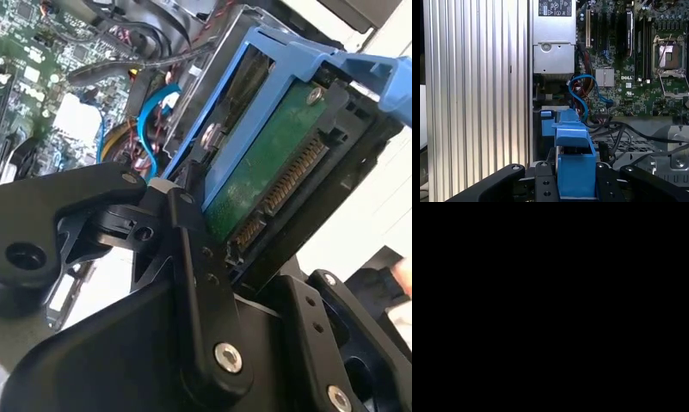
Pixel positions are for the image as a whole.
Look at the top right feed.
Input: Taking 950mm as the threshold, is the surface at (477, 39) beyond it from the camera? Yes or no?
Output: no
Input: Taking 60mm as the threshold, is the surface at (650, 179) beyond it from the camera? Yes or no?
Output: yes
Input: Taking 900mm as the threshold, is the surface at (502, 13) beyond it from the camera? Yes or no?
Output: no
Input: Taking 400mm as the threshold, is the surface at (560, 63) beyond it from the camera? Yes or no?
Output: no
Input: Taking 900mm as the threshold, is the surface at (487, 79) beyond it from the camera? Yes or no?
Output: no
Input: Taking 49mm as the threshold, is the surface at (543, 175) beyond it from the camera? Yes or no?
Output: yes
